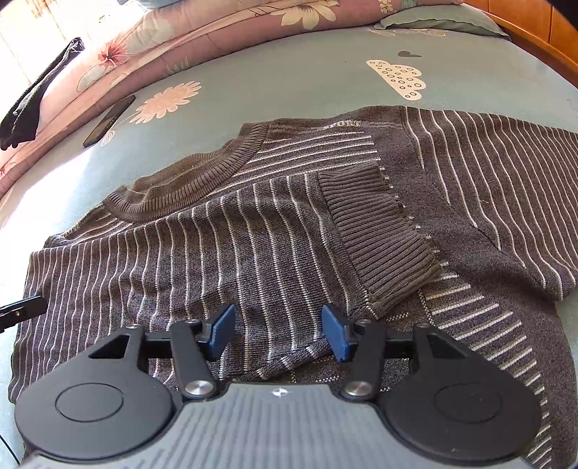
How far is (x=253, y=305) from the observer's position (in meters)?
0.166

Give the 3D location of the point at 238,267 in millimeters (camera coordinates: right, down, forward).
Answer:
(-29, 13, 182)

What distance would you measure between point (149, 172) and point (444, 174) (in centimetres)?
31.2

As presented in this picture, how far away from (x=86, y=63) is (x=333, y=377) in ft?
2.628

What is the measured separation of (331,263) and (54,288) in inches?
11.81

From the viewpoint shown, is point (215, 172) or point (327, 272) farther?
point (215, 172)

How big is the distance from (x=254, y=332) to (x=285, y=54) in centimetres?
48.5

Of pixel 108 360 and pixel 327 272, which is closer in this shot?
pixel 108 360

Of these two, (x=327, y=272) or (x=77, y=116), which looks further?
(x=77, y=116)

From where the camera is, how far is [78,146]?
461 millimetres

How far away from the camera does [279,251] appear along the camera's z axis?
17.8 centimetres

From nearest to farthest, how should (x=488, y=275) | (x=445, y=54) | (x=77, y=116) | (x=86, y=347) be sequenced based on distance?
(x=488, y=275)
(x=86, y=347)
(x=445, y=54)
(x=77, y=116)

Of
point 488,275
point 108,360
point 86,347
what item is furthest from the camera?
point 86,347

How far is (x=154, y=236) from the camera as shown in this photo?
217 mm

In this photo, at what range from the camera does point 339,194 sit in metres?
0.184

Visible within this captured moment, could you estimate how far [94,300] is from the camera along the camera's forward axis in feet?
0.669

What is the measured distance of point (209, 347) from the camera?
85mm

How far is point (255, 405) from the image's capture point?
1.95 inches

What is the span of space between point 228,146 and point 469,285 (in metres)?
0.243

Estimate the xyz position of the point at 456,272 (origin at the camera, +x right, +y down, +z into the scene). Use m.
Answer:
(0.113, 0.016, 0.146)

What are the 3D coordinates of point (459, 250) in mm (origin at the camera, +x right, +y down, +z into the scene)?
(118, 2, 149)

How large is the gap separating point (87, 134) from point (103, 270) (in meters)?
0.489

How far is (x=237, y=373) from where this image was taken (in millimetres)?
147
